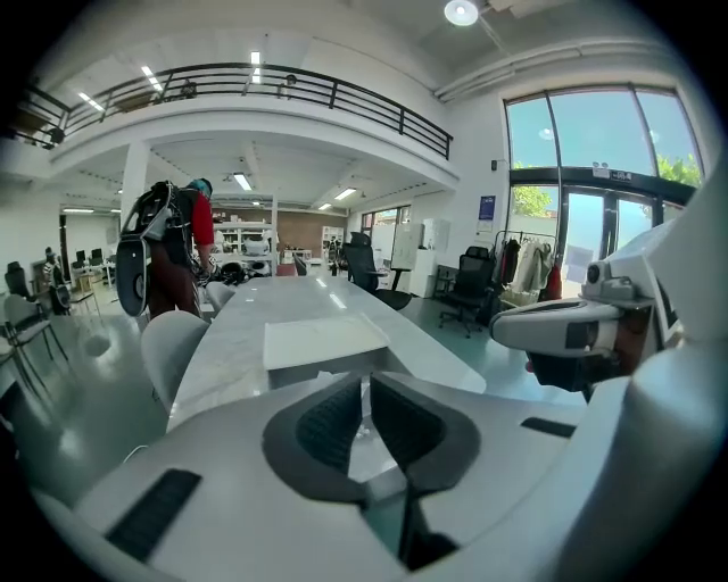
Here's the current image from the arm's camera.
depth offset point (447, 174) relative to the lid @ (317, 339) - 2.56 m
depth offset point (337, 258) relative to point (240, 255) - 3.15 m
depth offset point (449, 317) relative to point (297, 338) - 2.21 m
